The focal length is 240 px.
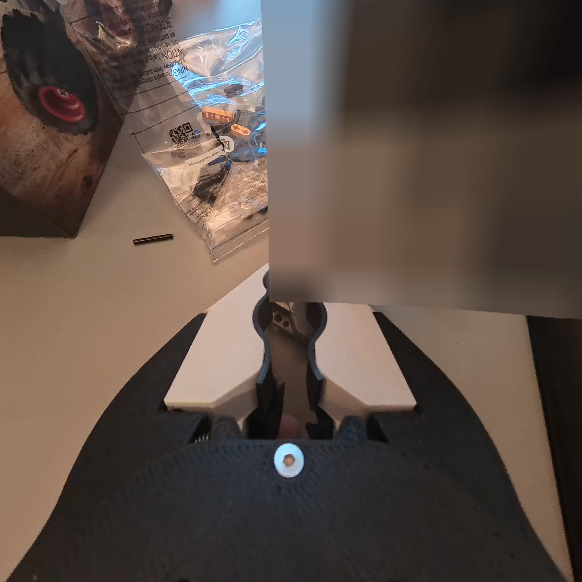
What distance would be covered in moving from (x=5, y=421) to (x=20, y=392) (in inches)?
0.53

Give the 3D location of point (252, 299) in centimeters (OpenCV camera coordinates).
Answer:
(-1.6, 0.3, 10.2)

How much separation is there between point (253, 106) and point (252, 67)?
0.039 meters

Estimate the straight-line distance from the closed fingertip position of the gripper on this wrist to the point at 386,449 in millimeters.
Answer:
114

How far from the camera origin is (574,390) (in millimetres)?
152

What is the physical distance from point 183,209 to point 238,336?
12.0 cm

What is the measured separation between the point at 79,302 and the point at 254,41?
24.8 cm

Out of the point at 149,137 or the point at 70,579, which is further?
the point at 149,137

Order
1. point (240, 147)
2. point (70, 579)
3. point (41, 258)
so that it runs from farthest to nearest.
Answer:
point (240, 147) → point (41, 258) → point (70, 579)

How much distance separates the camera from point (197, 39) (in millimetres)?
195

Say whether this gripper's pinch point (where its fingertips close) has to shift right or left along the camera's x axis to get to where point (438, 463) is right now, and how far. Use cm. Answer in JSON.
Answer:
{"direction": "right", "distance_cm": 3.1}

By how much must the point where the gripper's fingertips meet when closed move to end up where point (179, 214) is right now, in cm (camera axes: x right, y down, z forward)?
(-7.7, -3.8, 1.8)

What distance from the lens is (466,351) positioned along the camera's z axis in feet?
0.544

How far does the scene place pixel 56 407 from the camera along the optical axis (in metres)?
0.126

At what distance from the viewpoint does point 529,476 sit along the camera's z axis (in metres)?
0.146

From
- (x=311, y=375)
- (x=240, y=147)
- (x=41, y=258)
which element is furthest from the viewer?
(x=240, y=147)

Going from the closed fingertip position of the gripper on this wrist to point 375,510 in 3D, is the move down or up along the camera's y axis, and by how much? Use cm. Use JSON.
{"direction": "down", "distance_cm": 5.4}

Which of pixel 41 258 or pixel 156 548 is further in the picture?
pixel 41 258

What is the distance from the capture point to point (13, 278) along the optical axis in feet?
0.467

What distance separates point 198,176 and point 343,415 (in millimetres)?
174

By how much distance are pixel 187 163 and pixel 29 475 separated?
193 millimetres

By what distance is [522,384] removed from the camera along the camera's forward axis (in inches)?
6.43

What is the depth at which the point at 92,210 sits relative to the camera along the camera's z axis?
0.162m

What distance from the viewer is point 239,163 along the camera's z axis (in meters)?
0.177

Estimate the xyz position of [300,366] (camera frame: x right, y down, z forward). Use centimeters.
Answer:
(0.6, 4.6, 14.9)

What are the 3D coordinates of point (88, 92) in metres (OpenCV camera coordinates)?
(-0.124, -0.121, 0.149)

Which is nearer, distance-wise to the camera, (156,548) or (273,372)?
(156,548)
